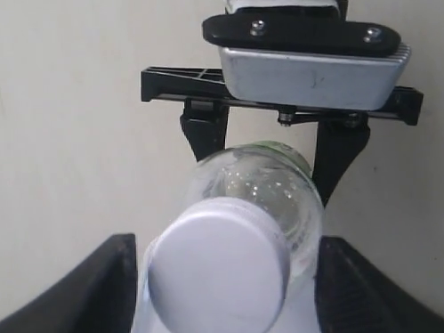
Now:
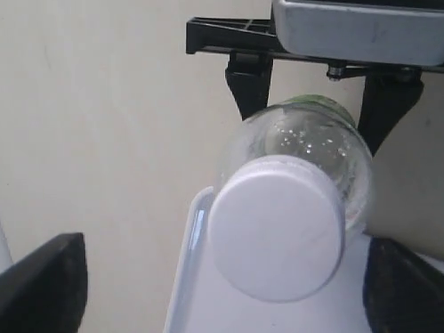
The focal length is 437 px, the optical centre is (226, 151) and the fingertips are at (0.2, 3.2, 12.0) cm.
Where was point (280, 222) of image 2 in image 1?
[222, 265]
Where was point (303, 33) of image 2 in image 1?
[248, 80]
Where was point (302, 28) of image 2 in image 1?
[247, 75]
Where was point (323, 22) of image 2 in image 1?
[265, 70]
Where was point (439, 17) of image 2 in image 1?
[373, 64]
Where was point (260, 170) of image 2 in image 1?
[201, 211]
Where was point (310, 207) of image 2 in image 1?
[251, 251]
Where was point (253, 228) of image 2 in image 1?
[194, 271]
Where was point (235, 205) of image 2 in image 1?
[176, 248]
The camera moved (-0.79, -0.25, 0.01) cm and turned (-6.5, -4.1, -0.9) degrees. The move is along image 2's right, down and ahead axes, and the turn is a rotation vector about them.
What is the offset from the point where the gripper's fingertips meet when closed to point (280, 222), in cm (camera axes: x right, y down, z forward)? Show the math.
Same point in image 1: (222, 265)
Lens distortion: small
Corrected for the turn = (222, 265) rotated by (6.5, 4.1, 0.9) degrees = (252, 214)
Parallax in x = 252 - 280 = -28 px
Pixels from centre = 252 - 226 = 26 px
Depth = (focal length * move right - pixels from centre * move ahead) / parallax = (437 * (-0.79) - 26 * 0.01) / (-28) = (-345.23 - 0.26) / (-28) = -345.49 / (-28) = 12.3 cm
Right of the camera = (x - centre x) * depth / focal length = (280 - 226) * 12.3 / 437 = 1.5 cm
Down from the camera = (y - centre y) * depth / focal length = (222 - 151) * 12.3 / 437 = 2.0 cm
From the fingertips = (right, down, depth) - fingertips = (1.5, 2.0, 12.3) - (0.2, 3.2, 12.0) = (1.3, -1.2, 0.3) cm
Between the fingers? maybe
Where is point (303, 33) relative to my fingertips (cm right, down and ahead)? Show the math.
Same point in image 1: (248, 80)
Lens distortion: small
Corrected for the turn = (248, 80) rotated by (6.5, 4.1, 0.9) degrees = (282, 28)
Parallax in x = 282 - 303 = -21 px
Pixels from centre = 282 - 226 = 56 px
Depth = (focal length * move right - pixels from centre * move ahead) / parallax = (437 * (-0.79) - 56 * 0.01) / (-21) = (-345.23 - 0.56) / (-21) = -345.79 / (-21) = 16.5 cm
Right of the camera = (x - centre x) * depth / focal length = (303 - 226) * 16.5 / 437 = 2.9 cm
Down from the camera = (y - centre y) * depth / focal length = (33 - 151) * 16.5 / 437 = -4.5 cm
From the fingertips = (right, down, depth) - fingertips = (2.9, -4.5, 16.5) - (0.2, 3.2, 12.0) = (2.7, -7.7, 4.5) cm
Between the fingers? no
